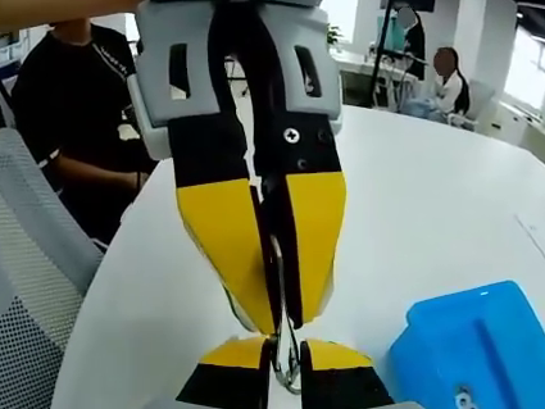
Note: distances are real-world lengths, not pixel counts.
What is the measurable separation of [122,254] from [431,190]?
16.22 inches

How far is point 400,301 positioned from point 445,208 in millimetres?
196

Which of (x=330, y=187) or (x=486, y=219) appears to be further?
(x=486, y=219)

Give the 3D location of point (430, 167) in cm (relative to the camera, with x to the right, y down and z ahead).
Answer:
(28.0, -7.0, 42.4)

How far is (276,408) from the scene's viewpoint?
0.444 feet

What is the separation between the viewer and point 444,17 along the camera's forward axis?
2884 mm

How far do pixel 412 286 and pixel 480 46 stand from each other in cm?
420.3

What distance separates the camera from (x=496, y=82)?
2.698 metres

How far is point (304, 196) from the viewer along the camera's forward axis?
0.082 metres

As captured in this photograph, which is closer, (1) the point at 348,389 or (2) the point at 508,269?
(1) the point at 348,389

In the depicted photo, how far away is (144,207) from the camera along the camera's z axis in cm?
29.1

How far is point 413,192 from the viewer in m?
0.349

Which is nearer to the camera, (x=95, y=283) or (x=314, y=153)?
(x=314, y=153)

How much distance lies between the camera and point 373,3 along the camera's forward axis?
296.4cm

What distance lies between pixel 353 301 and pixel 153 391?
0.168 meters

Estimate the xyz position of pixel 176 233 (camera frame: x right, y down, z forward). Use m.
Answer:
(-0.096, 0.029, 0.259)

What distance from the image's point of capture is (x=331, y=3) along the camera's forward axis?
307.3 centimetres
